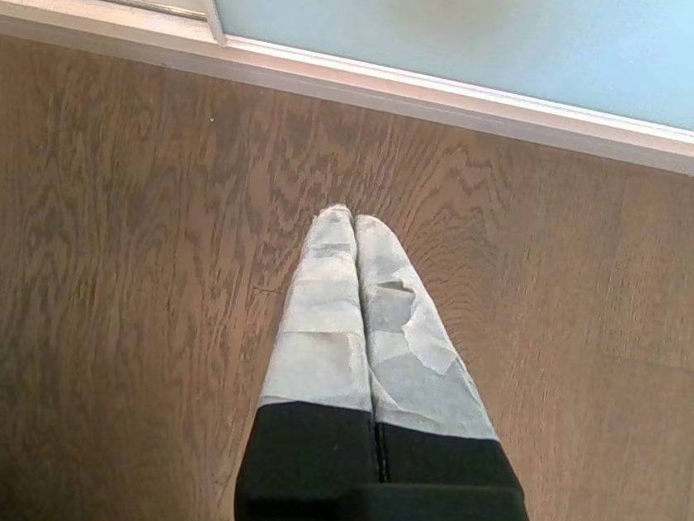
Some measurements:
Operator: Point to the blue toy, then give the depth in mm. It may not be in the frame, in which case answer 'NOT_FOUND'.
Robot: NOT_FOUND
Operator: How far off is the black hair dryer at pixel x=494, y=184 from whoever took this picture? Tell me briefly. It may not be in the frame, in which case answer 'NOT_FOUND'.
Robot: NOT_FOUND
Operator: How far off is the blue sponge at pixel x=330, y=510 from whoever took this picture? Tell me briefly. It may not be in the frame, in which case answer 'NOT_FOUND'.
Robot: NOT_FOUND
Operator: The floor at pixel x=18, y=288 to point x=474, y=237, how far? Tell me briefly. It may not be in the frame, in which case answer 'NOT_FOUND'.
Robot: The distance is about 496 millimeters.
